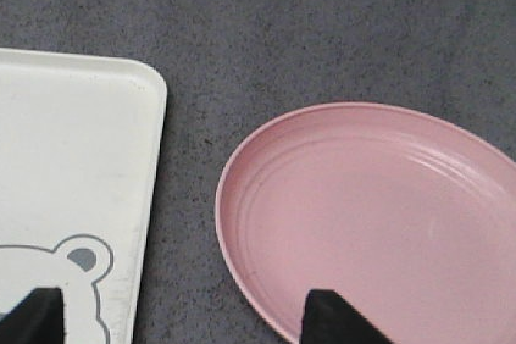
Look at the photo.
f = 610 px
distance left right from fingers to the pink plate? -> 123 millimetres right.
